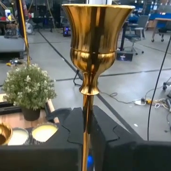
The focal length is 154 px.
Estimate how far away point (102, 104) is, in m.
2.262
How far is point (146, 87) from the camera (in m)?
2.777
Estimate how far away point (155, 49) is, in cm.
534.0
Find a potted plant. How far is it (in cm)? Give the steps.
Location: (28, 88)
Endpoints: (10, 70), (45, 104)
Size in the image = √((45 − 10)² + (104 − 70)²) = 49 px
True size ≈ 17.4 cm
Distance from the camera = focal length × true size ÷ size in the image = 154 × 17.4 ÷ 49 = 54.7 cm
